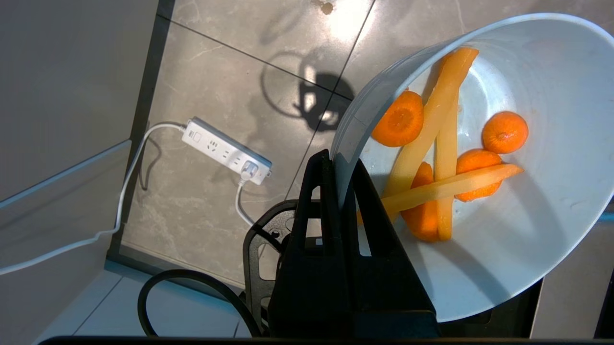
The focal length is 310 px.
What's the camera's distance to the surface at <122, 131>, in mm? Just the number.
606
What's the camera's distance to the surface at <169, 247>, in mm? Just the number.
878
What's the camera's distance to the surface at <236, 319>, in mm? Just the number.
861
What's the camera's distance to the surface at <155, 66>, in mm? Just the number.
685
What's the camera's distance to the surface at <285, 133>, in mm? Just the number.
730
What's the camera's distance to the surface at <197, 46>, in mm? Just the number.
666
